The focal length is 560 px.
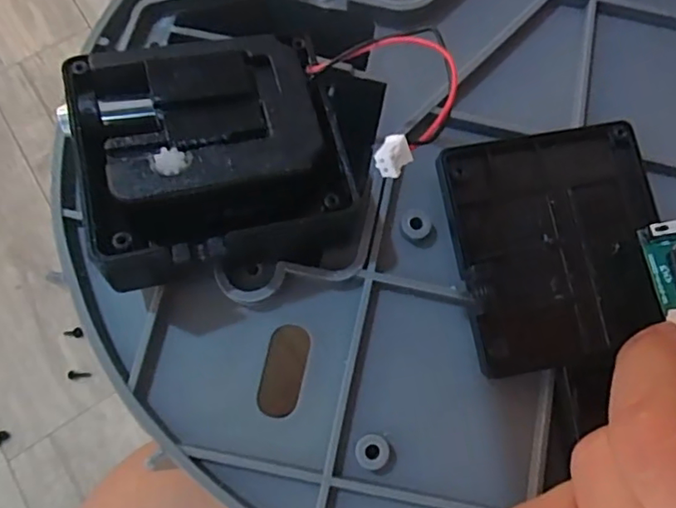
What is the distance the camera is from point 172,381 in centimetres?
14.3

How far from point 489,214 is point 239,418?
82 millimetres

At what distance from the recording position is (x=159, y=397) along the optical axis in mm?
142

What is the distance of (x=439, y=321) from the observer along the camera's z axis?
0.482 feet

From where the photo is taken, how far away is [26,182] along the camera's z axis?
36.47 inches

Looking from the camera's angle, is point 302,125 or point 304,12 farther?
point 304,12

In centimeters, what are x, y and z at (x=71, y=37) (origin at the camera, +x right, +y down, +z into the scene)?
(-47.1, -38.4, 103.2)

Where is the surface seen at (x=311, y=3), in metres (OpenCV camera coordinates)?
(-0.008, -0.075, 0.170)

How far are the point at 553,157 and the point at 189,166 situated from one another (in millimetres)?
93

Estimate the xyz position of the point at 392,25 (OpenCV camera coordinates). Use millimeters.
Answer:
(17, -69, 170)

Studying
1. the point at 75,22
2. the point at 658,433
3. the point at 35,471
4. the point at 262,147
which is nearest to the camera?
the point at 658,433

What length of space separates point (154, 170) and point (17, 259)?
34.94 inches

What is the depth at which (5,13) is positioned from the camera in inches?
41.13

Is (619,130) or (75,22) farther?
(75,22)

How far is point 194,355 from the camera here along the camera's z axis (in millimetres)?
145

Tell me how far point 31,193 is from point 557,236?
95.2 centimetres

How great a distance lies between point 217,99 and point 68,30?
1.079 metres

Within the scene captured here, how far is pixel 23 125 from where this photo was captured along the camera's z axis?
0.963m

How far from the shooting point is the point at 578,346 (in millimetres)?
137

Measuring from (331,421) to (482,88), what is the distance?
102 mm

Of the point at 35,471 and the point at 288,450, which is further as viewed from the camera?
the point at 35,471

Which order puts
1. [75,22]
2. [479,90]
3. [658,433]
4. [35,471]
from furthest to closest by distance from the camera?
[75,22] > [35,471] > [479,90] > [658,433]

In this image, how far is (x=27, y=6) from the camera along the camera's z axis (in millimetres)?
1052
